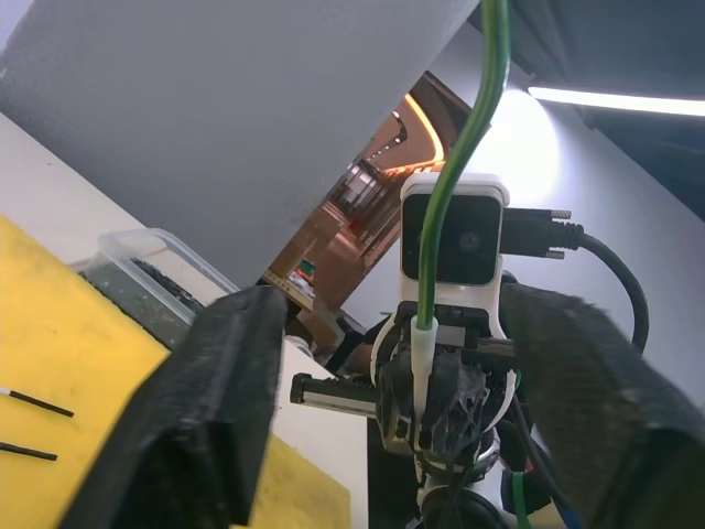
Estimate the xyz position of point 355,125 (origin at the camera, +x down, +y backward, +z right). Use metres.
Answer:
(-0.269, -0.821, -0.001)

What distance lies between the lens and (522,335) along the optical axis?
0.293 ft

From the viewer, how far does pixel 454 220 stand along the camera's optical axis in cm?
18.9

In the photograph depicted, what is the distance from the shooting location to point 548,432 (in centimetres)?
8.0

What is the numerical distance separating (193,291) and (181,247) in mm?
59

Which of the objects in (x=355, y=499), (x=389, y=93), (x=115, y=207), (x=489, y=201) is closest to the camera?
(x=489, y=201)

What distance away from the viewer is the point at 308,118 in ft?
2.63

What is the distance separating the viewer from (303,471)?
38.8cm

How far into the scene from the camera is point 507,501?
31.4cm

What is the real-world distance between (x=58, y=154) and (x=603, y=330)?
0.91 m

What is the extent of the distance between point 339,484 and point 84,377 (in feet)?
0.80

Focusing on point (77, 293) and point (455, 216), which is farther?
point (77, 293)

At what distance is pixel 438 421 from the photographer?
0.12 meters

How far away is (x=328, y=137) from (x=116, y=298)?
0.52 m

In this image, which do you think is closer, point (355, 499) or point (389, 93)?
point (355, 499)

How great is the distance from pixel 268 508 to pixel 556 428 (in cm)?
30.1

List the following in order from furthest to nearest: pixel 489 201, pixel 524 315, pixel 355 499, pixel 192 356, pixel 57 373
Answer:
pixel 355 499 → pixel 57 373 → pixel 489 201 → pixel 524 315 → pixel 192 356

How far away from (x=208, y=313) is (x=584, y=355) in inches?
2.53

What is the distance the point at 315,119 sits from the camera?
31.73 inches

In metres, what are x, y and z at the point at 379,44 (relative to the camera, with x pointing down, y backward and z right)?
(-0.406, -0.789, 0.043)

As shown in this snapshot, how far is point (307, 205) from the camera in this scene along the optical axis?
857 mm

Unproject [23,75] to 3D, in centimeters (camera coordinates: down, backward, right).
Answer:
(-32.1, -71.8, -55.5)

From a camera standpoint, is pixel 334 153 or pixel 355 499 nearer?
pixel 355 499
